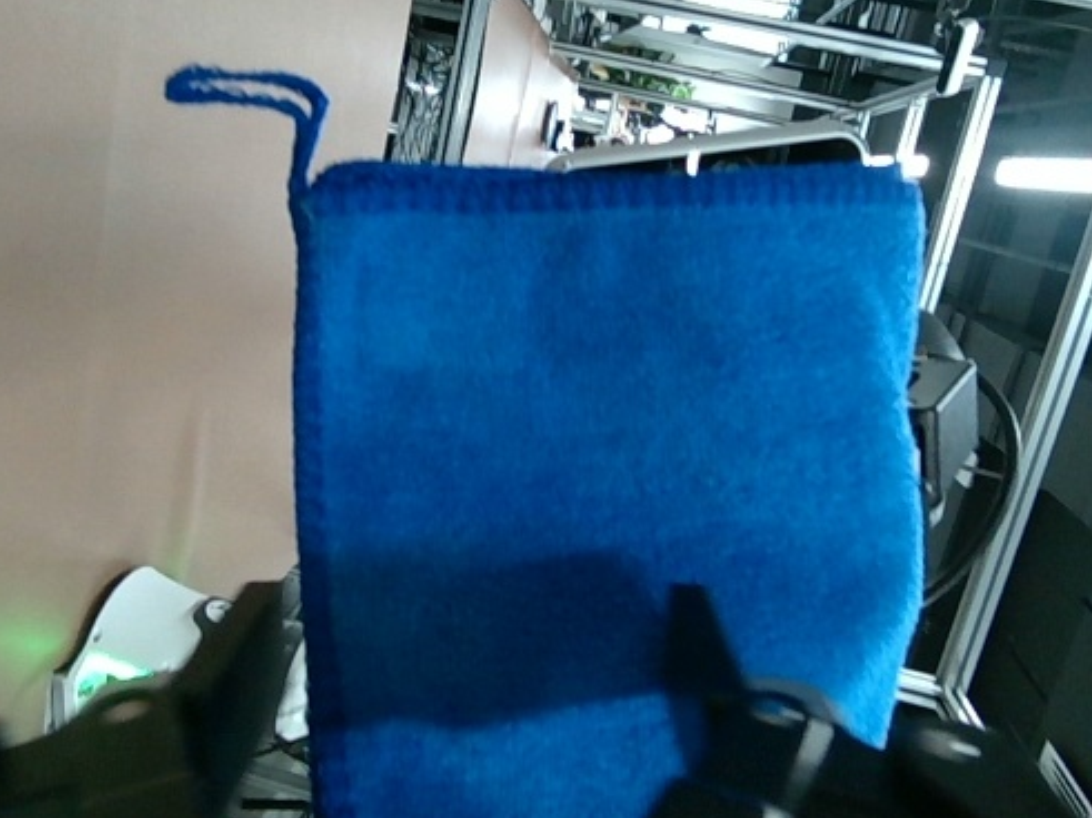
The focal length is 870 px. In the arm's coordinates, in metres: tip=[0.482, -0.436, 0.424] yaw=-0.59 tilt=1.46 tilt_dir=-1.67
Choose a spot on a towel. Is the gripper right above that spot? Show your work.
Towel: at (614, 452)
Spot straight below the gripper: left of the picture
Error right in the picture ≈ 0.036 m
Error up in the picture ≈ 0.027 m
Picture right, in the arm's axes = (cos(yaw), sin(yaw)) = (cos(-0.59), sin(-0.59)) = (0.831, -0.556)
Picture up, in the arm's axes = (-sin(yaw), cos(yaw)) = (0.556, 0.831)
Move = error right · picture right + error up · picture up = 0.036 · (0.831, -0.556) + 0.027 · (0.556, 0.831) = (0.045, 0.002) m
Target = tip + move = (0.482, -0.436) + (0.045, 0.002) = (0.527, -0.434) m
Distance to move = √(0.045² + 0.002²) = 0.045 m
Lined up (within 0.02 m)? 0.045 ≥ 0.02, so no
